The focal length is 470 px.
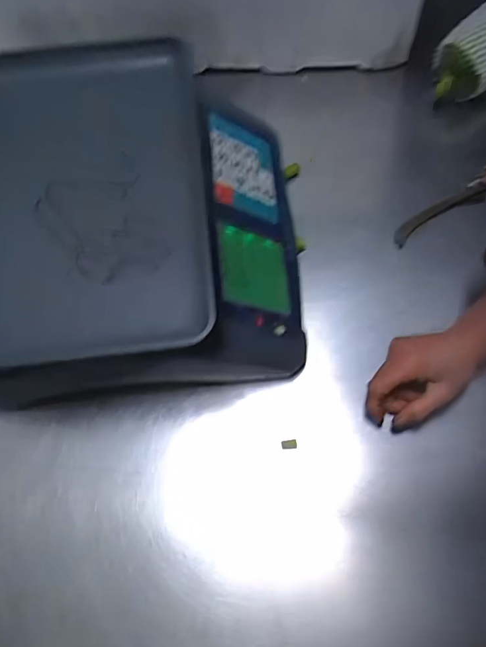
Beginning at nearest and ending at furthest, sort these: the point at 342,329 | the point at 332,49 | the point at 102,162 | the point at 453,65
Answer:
1. the point at 102,162
2. the point at 342,329
3. the point at 453,65
4. the point at 332,49

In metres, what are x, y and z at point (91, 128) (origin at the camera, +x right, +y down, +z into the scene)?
(-0.139, -0.176, 0.483)

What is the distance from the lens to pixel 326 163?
70.6cm

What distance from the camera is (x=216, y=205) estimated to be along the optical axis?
1.680 ft

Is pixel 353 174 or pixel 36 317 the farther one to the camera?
pixel 353 174

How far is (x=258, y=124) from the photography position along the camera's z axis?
0.64 m

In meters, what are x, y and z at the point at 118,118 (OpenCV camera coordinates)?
(-0.117, -0.192, 0.496)

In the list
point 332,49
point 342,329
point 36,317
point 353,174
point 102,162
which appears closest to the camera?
point 36,317

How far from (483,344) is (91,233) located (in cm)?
38.9

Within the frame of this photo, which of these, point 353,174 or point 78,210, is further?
point 353,174

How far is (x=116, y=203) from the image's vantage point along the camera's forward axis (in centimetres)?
46.9

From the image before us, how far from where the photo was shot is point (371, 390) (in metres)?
0.46

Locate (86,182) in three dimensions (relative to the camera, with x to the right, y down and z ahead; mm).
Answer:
(-144, -127, 478)

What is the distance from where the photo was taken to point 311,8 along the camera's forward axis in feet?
2.82

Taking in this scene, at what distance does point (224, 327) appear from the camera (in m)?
0.46

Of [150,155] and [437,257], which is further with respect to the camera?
[437,257]

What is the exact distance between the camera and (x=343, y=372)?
51.7 centimetres

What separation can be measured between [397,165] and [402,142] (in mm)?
29

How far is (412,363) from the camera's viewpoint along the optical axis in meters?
0.45

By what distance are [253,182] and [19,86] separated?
0.24m

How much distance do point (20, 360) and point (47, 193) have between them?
6.52 inches

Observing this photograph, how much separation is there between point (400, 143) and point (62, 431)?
589mm
